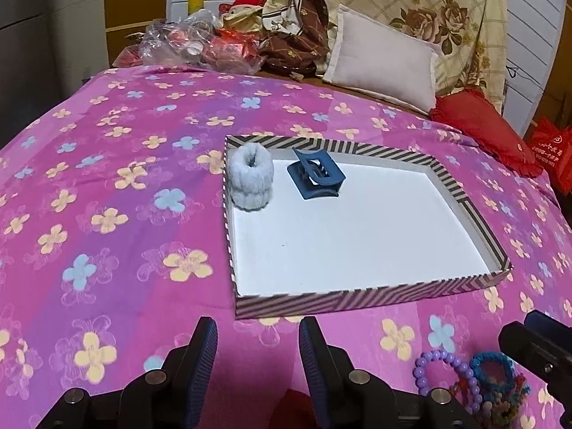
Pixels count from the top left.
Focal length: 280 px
Hey, in this wrist-cam shot, is the white pillow near (373,59) down or up from the fluffy white scrunchie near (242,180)? up
Which way should someone move the red cushion near (464,110) so it appears centred left-to-right in the photo, with the camera unchanged? left
If the robot picked up the fluffy white scrunchie and carried it over to the red cushion near (464,110), would it move up or down in the image? up
Does the width of the fluffy white scrunchie fall short of 3 centimeters? nope
Toward the white pillow near (373,59): must the red cushion near (464,110) shift left or right in the frame? left
The fluffy white scrunchie doesn't move. Which way, right or left, does the white pillow near (373,59) need to travel in the image to reach it? left
Suppose the red cushion near (464,110) doesn't move. Would the fluffy white scrunchie have to travel farther from the camera or closer to the camera to reach it? farther
